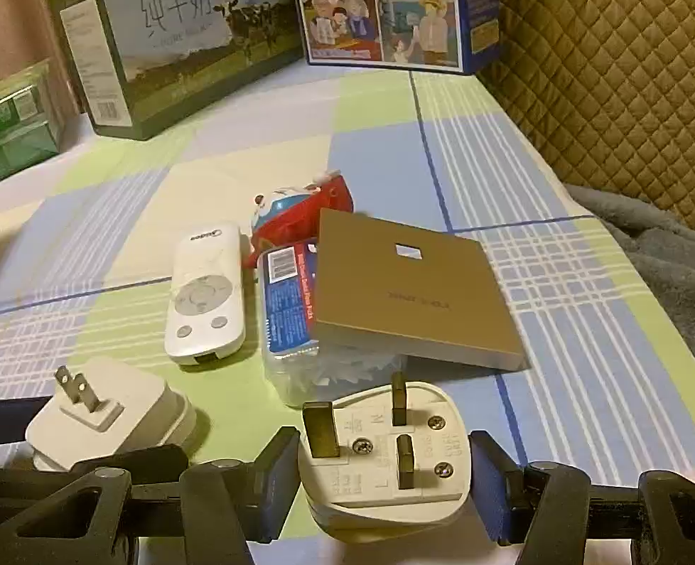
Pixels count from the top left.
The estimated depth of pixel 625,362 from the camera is 20.3 centimetres.
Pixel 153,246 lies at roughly 34.8 centimetres from the camera.
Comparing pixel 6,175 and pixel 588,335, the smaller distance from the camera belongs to pixel 588,335.
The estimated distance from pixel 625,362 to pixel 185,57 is 52.7 centimetres.
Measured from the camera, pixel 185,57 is 53.2 centimetres away.
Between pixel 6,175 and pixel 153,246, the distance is 36.4 centimetres.
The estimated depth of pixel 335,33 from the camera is 58.6 centimetres.
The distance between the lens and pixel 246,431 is 21.2 centimetres.
